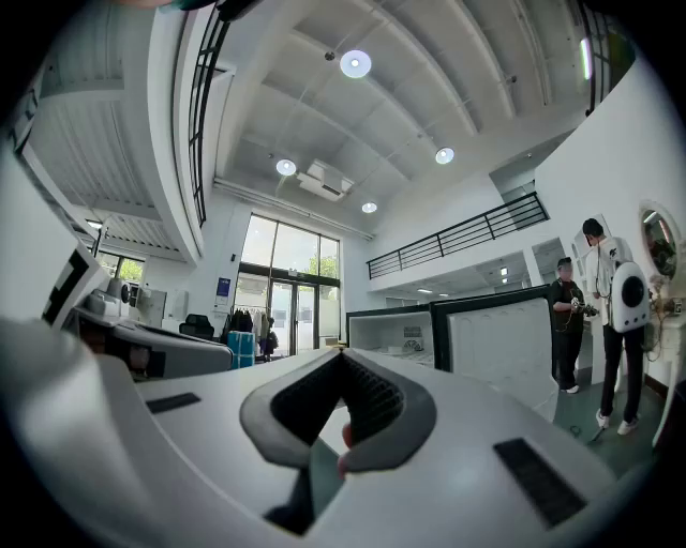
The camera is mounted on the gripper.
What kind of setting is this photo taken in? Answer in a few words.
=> A large, high-ceilinged indoor hall
farther from camera: the spot at (294,137) or the point near (391,330)? Format: JSON
=> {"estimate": "spot at (294,137)"}
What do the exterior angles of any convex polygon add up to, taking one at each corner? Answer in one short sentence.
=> They add up to 360 degrees.
Between the spot at (294,137) and the point near (391,330), what's the distance? [meters] Format: JSON
=> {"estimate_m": 4.70}
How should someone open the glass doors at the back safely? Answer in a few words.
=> Gently, checking nobody is behind them
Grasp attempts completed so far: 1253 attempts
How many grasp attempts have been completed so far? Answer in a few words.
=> 1253 attempts
Find the distance between the spot at (492,238) and the spot at (198,230). [meters] Format: JSON
=> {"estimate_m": 6.32}
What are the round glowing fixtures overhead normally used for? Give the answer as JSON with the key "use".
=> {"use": "lighting the room"}
